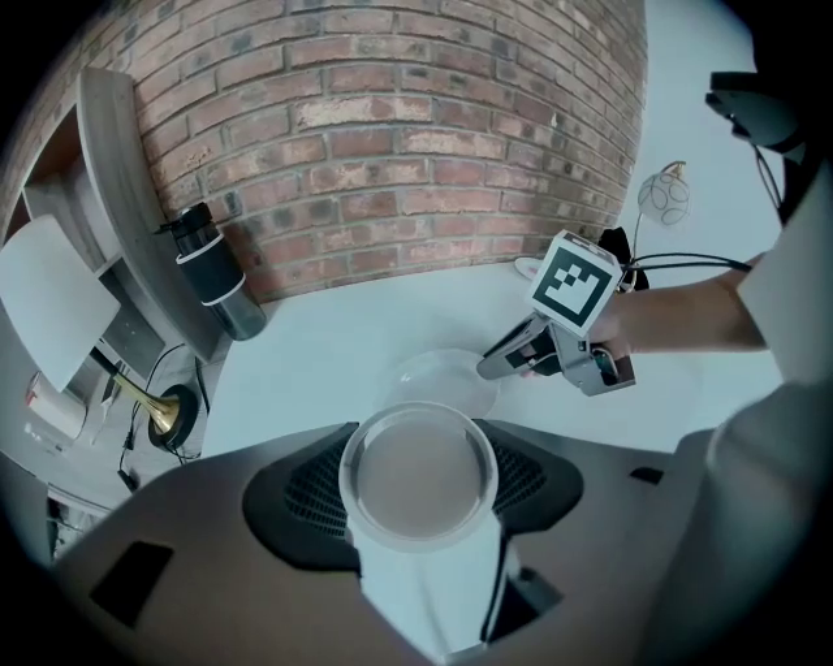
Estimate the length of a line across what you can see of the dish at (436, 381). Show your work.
Physical size ≈ 16.8 cm
Opposite edges: (382, 377), (500, 384)
Size in pixels = √((500 - 382)² + (384 - 377)²) = 118 px
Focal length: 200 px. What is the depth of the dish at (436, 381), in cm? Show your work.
Depth = focal length · physical size / size in pixels = 200 · 16.8 / 118 = 28.5 cm
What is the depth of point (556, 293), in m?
0.146
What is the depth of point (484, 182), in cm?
36.0
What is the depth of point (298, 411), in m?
0.234
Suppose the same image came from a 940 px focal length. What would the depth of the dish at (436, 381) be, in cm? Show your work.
Depth = focal length · physical size / size in pixels = 940 · 16.8 / 118 = 133.8 cm
